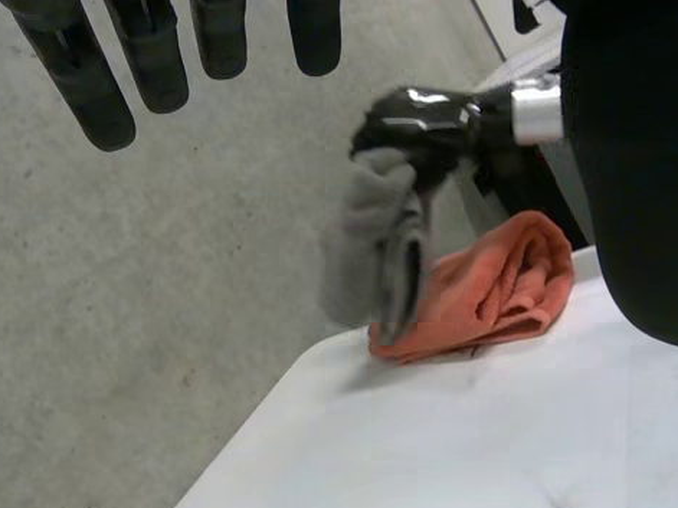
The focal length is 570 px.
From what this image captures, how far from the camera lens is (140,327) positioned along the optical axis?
29.47 inches

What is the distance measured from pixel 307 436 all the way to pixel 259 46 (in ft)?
2.761

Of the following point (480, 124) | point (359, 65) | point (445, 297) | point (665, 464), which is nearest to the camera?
point (665, 464)

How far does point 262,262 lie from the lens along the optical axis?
3.181 ft

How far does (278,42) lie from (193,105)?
1.189ft

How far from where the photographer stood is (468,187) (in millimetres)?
1774

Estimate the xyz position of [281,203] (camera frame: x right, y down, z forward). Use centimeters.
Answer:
(-10.8, -9.4, 106.0)

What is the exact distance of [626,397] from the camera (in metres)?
0.426

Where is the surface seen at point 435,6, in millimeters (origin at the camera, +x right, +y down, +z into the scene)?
(362, -934, 2137)

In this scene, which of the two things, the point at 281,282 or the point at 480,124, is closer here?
the point at 480,124

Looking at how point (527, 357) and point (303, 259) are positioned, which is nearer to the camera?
point (527, 357)

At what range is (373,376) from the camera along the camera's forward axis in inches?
27.68

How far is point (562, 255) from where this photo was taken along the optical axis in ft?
2.131

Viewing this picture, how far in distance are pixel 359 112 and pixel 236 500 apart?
40.14 inches

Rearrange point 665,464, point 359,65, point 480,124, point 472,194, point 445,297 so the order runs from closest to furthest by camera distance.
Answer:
point 665,464 < point 480,124 < point 445,297 < point 359,65 < point 472,194

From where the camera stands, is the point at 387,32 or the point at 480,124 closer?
the point at 480,124

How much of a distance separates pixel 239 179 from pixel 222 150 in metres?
0.058

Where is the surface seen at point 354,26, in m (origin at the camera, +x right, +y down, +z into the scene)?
(0.043, -0.625, 1.553)

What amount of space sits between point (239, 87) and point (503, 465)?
87.1 cm

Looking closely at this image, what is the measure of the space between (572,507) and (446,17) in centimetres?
214.4

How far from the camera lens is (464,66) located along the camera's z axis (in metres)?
2.146

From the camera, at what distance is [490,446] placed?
0.460 m

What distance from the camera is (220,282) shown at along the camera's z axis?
883 mm
